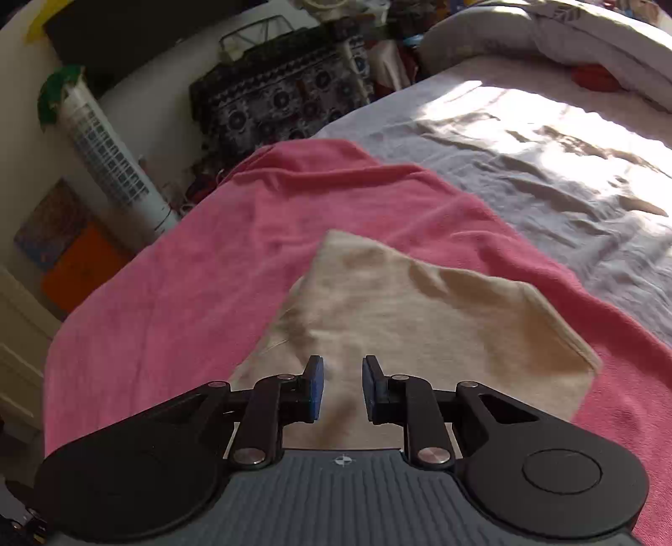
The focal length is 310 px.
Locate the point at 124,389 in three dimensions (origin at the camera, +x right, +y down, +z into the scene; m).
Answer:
(-0.217, 0.099, 0.248)

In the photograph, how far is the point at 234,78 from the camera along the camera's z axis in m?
0.957

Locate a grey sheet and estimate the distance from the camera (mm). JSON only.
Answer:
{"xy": [546, 158], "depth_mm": 275}

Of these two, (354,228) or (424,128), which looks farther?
(424,128)

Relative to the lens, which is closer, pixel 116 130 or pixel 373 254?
pixel 373 254

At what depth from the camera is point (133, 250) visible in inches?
49.51

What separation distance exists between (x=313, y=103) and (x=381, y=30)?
562 mm

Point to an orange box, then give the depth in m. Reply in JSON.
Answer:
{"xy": [80, 264], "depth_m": 0.974}

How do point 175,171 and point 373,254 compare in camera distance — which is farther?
point 175,171

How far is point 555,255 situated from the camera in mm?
209

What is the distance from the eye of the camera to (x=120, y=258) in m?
1.095

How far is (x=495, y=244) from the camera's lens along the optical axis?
227 mm

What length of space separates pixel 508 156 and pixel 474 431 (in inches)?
13.00

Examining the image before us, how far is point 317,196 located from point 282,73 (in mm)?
1059

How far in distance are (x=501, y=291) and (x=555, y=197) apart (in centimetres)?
15.1

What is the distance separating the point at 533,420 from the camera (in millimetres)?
65

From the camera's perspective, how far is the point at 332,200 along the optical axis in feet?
1.084

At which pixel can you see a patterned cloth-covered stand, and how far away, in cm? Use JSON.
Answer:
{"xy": [277, 96], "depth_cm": 108.8}

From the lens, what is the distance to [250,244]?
1.058 ft

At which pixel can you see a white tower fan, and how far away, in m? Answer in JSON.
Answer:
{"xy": [110, 150], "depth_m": 0.807}

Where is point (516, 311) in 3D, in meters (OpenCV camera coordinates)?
(0.108, 0.013, 0.174)

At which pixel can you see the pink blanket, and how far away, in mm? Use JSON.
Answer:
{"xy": [168, 274], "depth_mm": 334}
